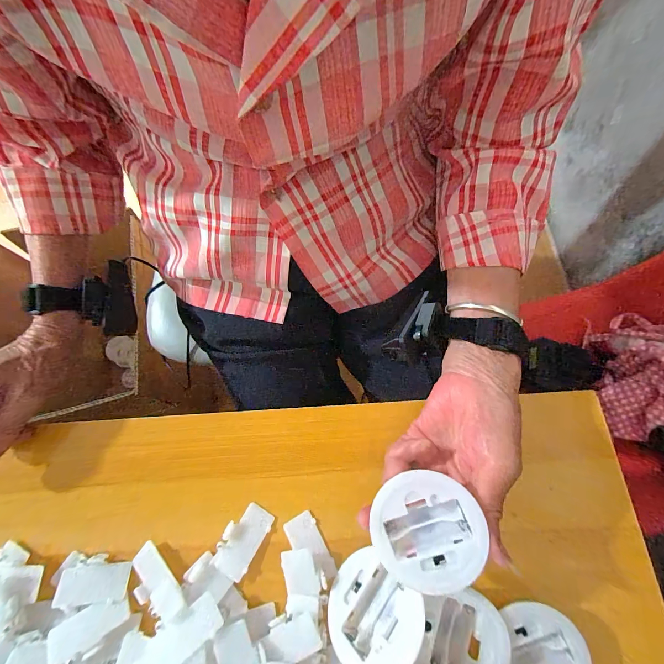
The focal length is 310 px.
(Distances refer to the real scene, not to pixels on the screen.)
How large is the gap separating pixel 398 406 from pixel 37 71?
33.4 centimetres

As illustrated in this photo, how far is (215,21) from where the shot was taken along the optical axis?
12.7cm

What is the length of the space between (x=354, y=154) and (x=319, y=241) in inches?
2.88

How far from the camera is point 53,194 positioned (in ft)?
0.895

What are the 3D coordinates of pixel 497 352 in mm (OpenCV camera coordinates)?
(123, 15, 233)

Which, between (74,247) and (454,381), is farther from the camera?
(74,247)

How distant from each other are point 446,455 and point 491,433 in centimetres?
4.3

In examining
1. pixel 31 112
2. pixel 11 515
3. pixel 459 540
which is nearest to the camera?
pixel 459 540

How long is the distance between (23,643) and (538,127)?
0.513 meters

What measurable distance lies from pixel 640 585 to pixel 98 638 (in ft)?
1.247

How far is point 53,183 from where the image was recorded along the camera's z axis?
0.892 ft

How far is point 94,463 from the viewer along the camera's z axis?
26.5 cm

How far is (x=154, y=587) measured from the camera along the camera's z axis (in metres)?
0.225

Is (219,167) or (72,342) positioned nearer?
(219,167)

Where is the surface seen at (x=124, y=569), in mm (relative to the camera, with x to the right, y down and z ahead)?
(-156, 178, 235)

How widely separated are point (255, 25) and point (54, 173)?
253 millimetres

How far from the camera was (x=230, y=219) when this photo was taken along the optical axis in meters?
0.252

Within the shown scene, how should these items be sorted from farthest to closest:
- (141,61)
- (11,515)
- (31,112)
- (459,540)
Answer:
(11,515), (31,112), (459,540), (141,61)

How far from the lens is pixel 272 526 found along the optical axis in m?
0.244

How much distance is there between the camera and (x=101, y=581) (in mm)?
229

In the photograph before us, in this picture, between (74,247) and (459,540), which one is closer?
(459,540)

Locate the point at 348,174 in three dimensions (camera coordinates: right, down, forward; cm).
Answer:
(1.3, -12.8, 25.5)

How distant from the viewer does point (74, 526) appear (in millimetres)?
254
